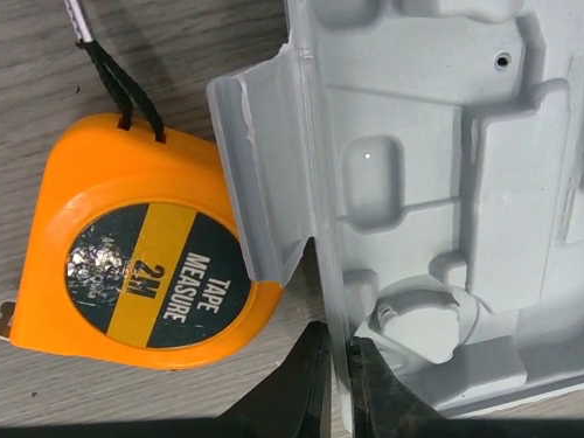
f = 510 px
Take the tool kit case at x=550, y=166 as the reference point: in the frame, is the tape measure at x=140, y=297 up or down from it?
Down
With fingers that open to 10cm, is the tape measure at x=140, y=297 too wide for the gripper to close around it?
No
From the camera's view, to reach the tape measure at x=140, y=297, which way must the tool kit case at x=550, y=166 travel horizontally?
Left
